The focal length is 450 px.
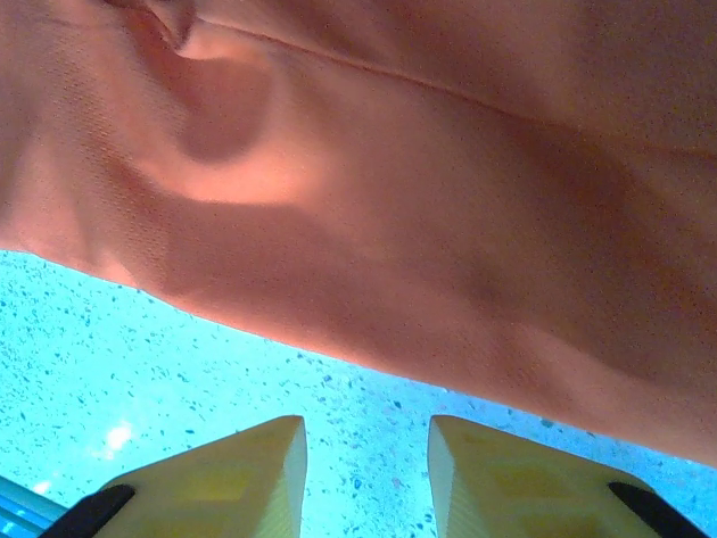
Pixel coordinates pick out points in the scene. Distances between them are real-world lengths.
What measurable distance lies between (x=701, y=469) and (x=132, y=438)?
0.740ft

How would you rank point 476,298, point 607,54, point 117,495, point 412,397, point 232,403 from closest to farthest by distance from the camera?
point 117,495
point 607,54
point 476,298
point 412,397
point 232,403

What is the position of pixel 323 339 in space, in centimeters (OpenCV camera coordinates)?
(-1.0, 2.1, 13.4)

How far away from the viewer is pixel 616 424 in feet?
0.377

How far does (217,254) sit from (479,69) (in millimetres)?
89

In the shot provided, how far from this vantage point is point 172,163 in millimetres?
129

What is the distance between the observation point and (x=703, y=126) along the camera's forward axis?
87mm

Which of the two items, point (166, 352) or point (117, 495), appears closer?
point (117, 495)

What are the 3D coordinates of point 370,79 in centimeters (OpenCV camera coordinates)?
(0.3, -4.5, 10.5)

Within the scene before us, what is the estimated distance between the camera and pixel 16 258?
0.201 meters

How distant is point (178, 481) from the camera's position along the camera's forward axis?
6.6 cm

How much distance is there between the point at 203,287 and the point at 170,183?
0.033 metres

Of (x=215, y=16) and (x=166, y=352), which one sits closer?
(x=215, y=16)

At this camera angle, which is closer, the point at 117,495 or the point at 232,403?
the point at 117,495

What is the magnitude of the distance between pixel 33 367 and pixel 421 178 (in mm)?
227

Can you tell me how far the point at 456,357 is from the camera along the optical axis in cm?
12.3

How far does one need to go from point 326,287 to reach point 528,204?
60 mm

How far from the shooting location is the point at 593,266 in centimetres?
10.3

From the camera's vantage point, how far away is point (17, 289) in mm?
208

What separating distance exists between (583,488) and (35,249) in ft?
0.602

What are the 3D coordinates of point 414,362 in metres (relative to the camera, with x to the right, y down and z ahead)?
(0.016, 0.027, 0.129)

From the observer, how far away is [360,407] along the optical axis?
155mm

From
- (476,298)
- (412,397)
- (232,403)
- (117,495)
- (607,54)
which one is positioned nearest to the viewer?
(117,495)
